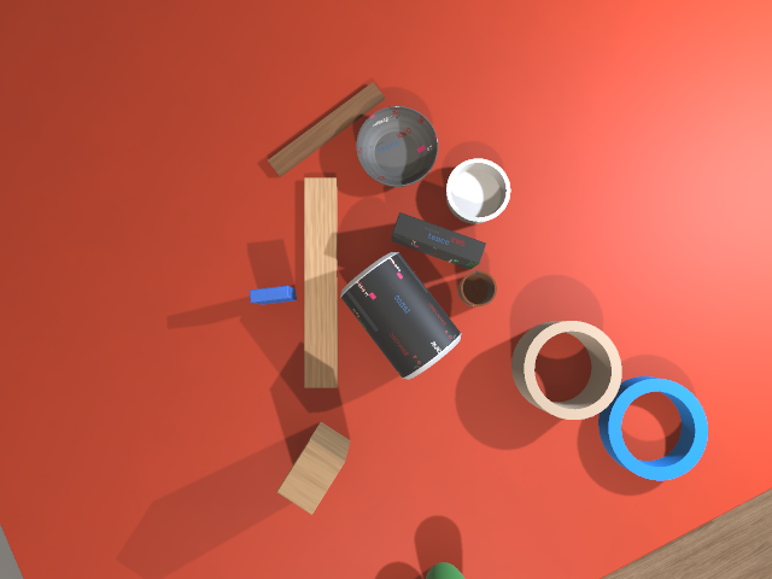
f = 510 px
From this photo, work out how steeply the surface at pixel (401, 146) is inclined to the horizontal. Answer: Roughly 0 deg.
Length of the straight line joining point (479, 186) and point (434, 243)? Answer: Roughly 10 cm.
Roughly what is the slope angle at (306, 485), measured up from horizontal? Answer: Roughly 0 deg.
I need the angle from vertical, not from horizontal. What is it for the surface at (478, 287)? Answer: Roughly 89 deg.
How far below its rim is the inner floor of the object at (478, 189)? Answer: Roughly 2 cm.
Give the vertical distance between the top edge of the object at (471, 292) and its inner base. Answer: Roughly 3 cm.
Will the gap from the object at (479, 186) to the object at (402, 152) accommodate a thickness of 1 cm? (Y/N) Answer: Y.
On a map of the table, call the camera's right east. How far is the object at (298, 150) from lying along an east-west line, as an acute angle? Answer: Roughly 38 deg.
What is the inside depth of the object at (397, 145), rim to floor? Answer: Roughly 2 cm.
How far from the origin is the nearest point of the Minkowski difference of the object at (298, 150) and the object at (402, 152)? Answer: Roughly 2 cm.
